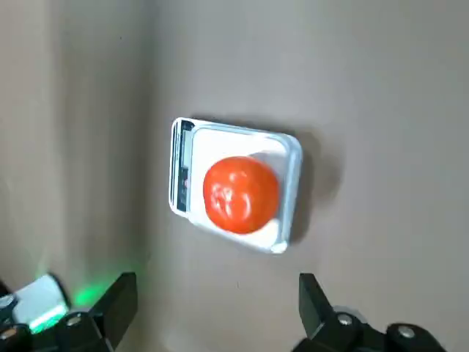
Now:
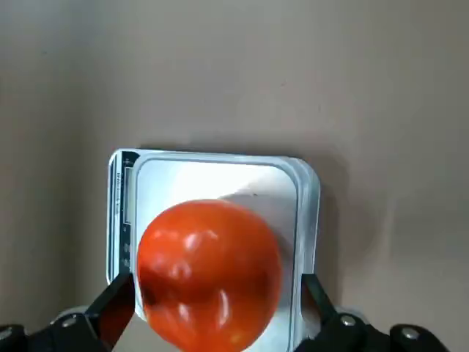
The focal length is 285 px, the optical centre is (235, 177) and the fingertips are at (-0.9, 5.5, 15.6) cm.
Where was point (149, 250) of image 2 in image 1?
[211, 180]
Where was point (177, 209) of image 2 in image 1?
[226, 160]
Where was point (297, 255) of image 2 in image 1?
[286, 191]
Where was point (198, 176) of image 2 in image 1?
[233, 141]
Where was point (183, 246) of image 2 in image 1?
[229, 179]
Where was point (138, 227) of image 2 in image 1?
[193, 170]
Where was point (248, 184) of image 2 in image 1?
[262, 149]
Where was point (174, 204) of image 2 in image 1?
[224, 157]
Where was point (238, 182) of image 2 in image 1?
[256, 146]
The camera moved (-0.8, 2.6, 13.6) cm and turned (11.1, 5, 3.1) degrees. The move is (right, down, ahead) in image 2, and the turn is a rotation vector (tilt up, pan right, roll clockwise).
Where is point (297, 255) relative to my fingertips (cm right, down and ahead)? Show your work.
Same point in image 1: (286, 191)
Lens distortion: small
Corrected for the turn = (286, 191) rotated by (-11.1, -5, -3.1) degrees = (264, 245)
Disparity in x = 264 − 297 = -33 px
Pixels from centre = 264 − 235 = 29 px
Depth = (focal length × move right − pixels from centre × move ahead) ÷ disparity = (285 × (-0.8) − 29 × 13.6) ÷ (-33) = (-228 − 394.4) ÷ (-33) = -622.4 ÷ (-33) = 18.9 cm
Right of the camera = (x − centre x) × depth ÷ focal length = (297 − 235) × 18.9 ÷ 285 = 4.1 cm
Down from the camera = (y − centre y) × depth ÷ focal length = (255 − 177) × 18.9 ÷ 285 = 5.2 cm
From the fingertips = (right, down, depth) − fingertips = (4.1, 5.2, 18.9) − (-0.9, 5.5, 15.6) = (5.0, -0.3, 3.3) cm
Would the fingertips close on that exact spot? no
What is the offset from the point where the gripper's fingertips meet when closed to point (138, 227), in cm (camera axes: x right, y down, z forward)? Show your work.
Same point in image 1: (193, 170)
Lens distortion: small
Corrected for the turn = (193, 170) rotated by (-11.1, -5, -3.1) degrees = (167, 229)
Disparity in x = 167 − 138 = 29 px
Pixels from centre = 167 − 235 = -68 px
Depth = (focal length × move right − pixels from centre × move ahead) ÷ disparity = (285 × (-0.8) − (-68) × 13.6) ÷ 29 = (-228 − (-924.8)) ÷ 29 = 696.8 ÷ 29 = 24.0 cm
Right of the camera = (x − centre x) × depth ÷ focal length = (138 − 235) × 24.0 ÷ 285 = -8.2 cm
Down from the camera = (y − centre y) × depth ÷ focal length = (227 − 177) × 24.0 ÷ 285 = 4.2 cm
From the fingertips = (right, down, depth) − fingertips = (-8.2, 4.2, 24.0) − (-0.9, 5.5, 15.6) = (-7.3, -1.3, 8.4) cm
Would the fingertips close on that exact spot? no
